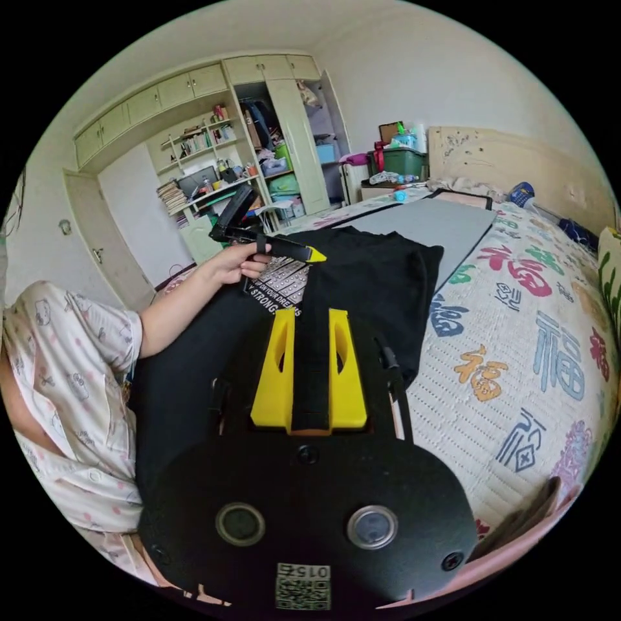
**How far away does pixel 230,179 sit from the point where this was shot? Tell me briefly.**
From the viewpoint of this photo, pixel 230,179 is 259.5 centimeters away.

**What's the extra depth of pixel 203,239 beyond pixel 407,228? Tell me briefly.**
Pixel 203,239 sits deeper in the scene than pixel 407,228, by 204.0 centimeters.

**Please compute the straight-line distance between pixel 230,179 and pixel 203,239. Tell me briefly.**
Taking depth into account, pixel 230,179 and pixel 203,239 are 122.3 centimeters apart.

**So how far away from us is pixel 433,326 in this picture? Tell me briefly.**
From where the picture was taken, pixel 433,326 is about 29.5 centimeters away.

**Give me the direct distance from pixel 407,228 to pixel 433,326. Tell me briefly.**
The real-world distance between pixel 407,228 and pixel 433,326 is approximately 55.5 centimeters.

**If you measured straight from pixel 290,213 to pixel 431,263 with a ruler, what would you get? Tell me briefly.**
The Euclidean distance from pixel 290,213 to pixel 431,263 measures 345.6 centimeters.

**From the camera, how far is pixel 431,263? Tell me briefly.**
The camera is separated from pixel 431,263 by 40.0 centimeters.

